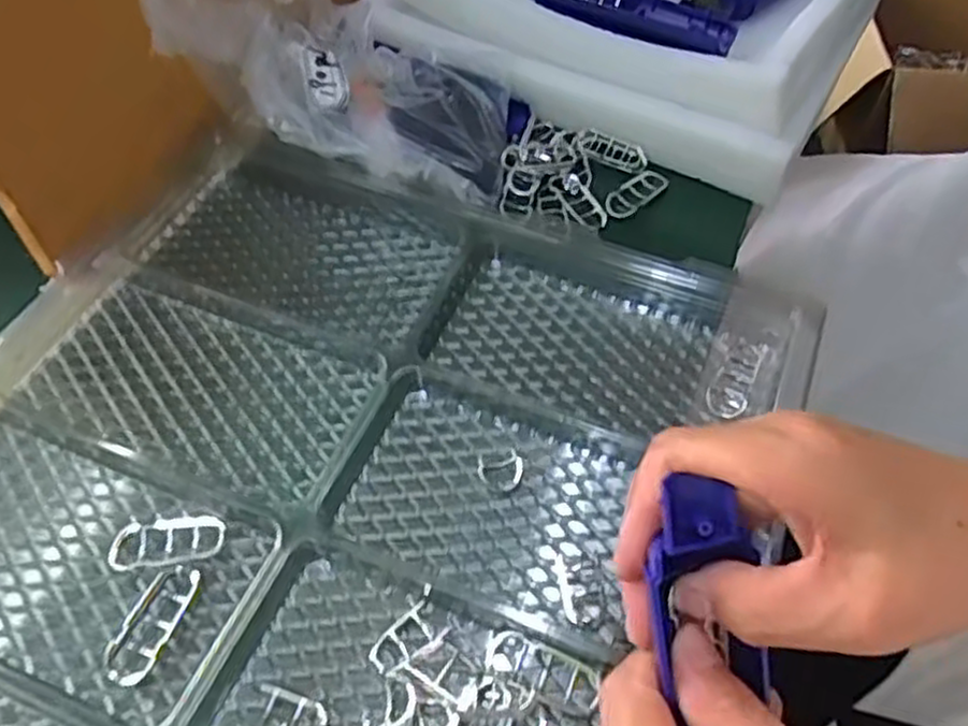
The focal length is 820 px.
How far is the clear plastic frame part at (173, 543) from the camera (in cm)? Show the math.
Edges: (108, 550), (225, 536)
True size ~ 5.7 cm
Apparent size = sqrt((225 - 108)**2 + (550 - 536)**2) = 118 px
Distance from the camera = focal length * true size / apparent size = 820 * 5.7 / 118 = 39.6 cm
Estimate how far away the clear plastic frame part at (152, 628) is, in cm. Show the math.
Edges: (195, 567), (118, 687)
True size ~ 6.5 cm
Apparent size = sqrt((195 - 118)**2 + (687 - 567)**2) = 143 px
Distance from the camera = focal length * true size / apparent size = 820 * 6.5 / 143 = 37.3 cm
